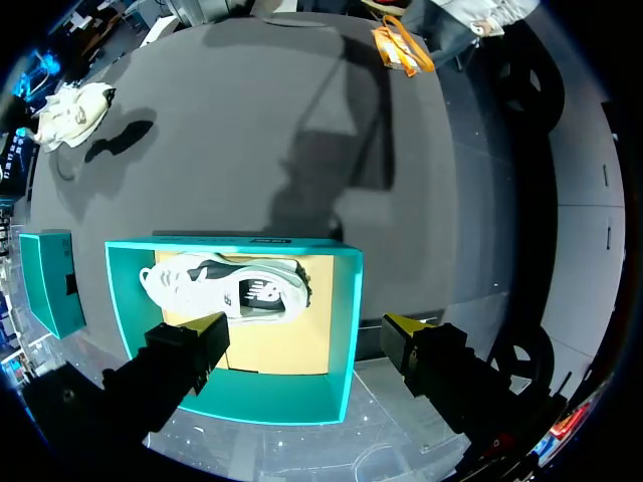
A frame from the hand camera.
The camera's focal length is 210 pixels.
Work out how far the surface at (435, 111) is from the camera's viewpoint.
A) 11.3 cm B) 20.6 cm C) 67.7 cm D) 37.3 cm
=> D
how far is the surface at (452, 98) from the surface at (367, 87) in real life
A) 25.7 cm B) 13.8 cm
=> A
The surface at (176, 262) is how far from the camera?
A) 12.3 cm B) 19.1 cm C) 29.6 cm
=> C
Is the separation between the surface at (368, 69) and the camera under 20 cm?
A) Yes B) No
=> B
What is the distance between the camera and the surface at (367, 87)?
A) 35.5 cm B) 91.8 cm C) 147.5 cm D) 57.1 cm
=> A
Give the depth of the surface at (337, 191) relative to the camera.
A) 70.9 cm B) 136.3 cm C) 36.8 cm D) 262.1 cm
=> C
